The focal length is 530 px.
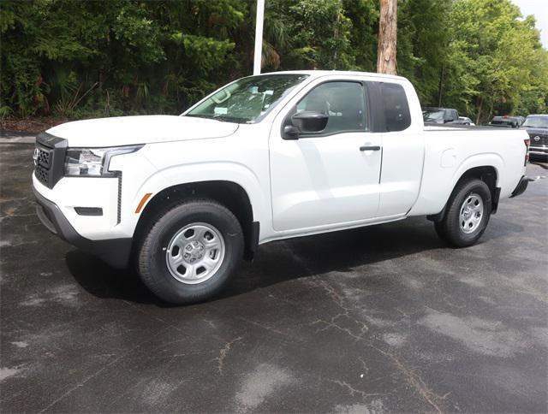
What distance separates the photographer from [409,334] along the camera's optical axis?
13.1ft

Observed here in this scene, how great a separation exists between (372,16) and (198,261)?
24351 millimetres

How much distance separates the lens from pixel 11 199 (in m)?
7.53

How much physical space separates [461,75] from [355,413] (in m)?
46.1

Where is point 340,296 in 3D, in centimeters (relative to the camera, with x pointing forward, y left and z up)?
(473, -59, -80)

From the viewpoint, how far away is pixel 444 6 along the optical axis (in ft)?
107

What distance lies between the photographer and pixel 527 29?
2411 inches

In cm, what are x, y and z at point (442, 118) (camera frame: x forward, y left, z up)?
(2058, -653, 344)

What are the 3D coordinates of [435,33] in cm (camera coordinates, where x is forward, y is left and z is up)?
(3269, -996, 1069)

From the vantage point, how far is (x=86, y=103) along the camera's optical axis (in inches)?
732

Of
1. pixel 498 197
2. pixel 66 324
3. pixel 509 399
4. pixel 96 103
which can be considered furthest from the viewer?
pixel 96 103

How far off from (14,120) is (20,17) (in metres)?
3.21

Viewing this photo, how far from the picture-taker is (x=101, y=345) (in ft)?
11.8

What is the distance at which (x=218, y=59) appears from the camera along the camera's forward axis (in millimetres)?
18750

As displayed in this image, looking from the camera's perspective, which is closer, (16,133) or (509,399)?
(509,399)

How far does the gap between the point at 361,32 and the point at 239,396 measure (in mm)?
26315

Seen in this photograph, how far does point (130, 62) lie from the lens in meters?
18.6

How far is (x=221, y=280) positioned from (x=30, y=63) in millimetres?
15548

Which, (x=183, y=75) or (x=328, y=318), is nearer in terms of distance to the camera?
(x=328, y=318)

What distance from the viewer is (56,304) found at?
422 centimetres

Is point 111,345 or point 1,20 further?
point 1,20

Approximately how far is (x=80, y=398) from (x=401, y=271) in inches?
139

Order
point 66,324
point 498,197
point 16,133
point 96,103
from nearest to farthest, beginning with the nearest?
point 66,324, point 498,197, point 16,133, point 96,103
